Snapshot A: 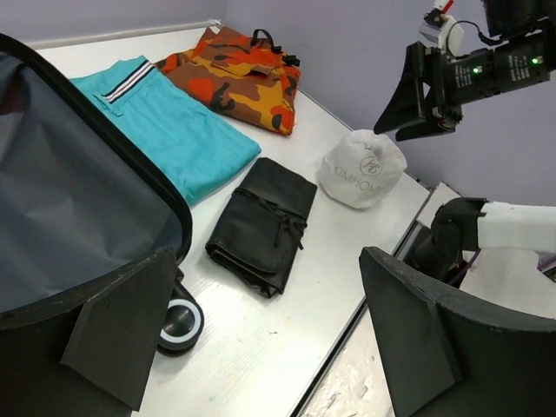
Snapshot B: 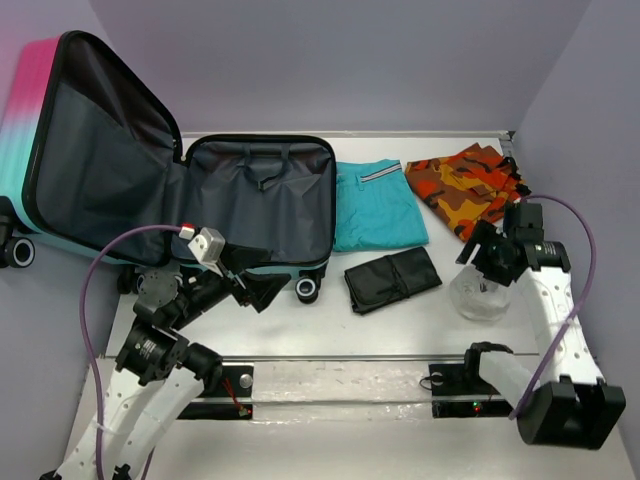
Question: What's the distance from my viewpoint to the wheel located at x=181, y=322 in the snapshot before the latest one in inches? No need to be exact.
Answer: 14 in.

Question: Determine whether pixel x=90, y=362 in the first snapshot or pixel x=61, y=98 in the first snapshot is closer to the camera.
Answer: Pixel x=90, y=362 in the first snapshot.

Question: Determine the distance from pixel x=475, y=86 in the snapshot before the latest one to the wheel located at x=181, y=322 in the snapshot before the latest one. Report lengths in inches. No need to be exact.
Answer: 18 in.

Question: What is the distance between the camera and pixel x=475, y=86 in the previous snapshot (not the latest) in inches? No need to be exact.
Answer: 16 in.

